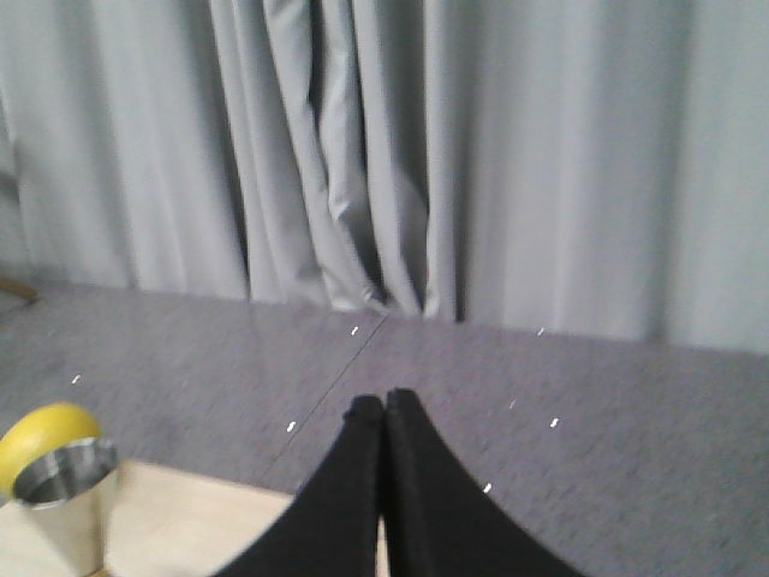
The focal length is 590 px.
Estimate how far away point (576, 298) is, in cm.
64.4
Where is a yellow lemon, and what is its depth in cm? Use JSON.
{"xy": [54, 426], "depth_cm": 41.4}
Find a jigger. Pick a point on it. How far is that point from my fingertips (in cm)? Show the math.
Where the fingertips would meet: at (392, 435), depth ≈ 11.7 cm
Jigger: at (65, 489), depth ≈ 29.7 cm
Ahead = object depth - fingertip depth = 29.7 - 11.7 = 18.0 cm
Right of the fingertips ≈ -16.3 cm
Down from the fingertips ≈ 7.5 cm
Total distance = √(ahead² + right² + down²) = √(18.0² + (-16.3)² + 7.5²) = 25.4 cm
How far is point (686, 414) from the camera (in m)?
0.51
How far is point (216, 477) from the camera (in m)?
0.47
